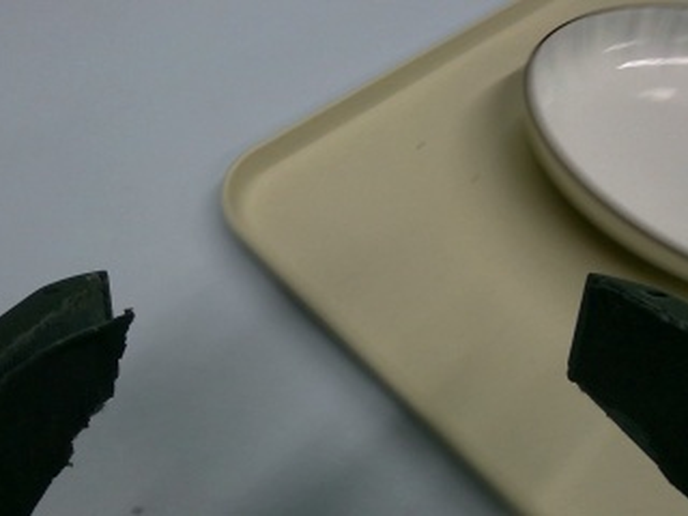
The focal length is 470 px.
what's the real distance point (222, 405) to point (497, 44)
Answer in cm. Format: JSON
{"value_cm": 27}

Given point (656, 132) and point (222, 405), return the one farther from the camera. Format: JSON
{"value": "point (656, 132)"}

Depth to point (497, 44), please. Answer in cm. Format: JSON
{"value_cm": 30}

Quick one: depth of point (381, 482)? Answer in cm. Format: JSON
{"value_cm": 15}

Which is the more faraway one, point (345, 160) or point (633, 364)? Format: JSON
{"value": "point (345, 160)"}

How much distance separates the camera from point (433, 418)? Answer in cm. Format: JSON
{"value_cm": 16}

